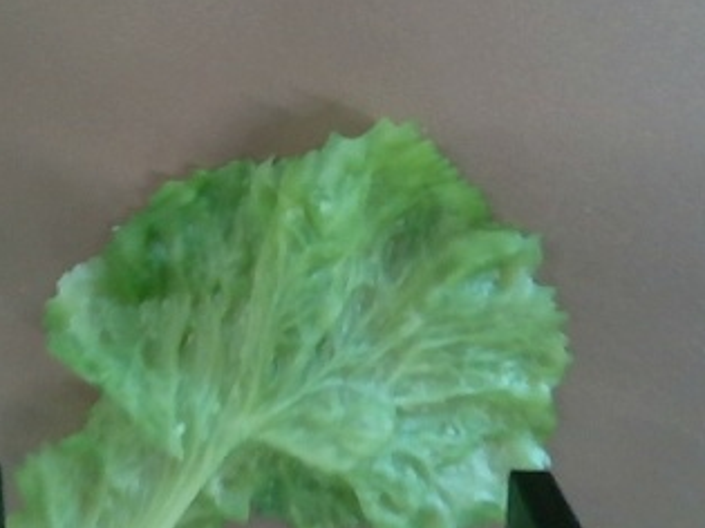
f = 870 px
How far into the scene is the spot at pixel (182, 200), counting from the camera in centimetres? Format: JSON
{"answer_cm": 20.6}
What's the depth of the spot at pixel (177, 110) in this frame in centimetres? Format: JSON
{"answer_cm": 20.0}
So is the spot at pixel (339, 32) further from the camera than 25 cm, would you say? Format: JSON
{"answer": false}
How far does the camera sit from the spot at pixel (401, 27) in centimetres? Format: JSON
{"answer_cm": 19.4}
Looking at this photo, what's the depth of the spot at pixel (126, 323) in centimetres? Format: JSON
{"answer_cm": 20.7}
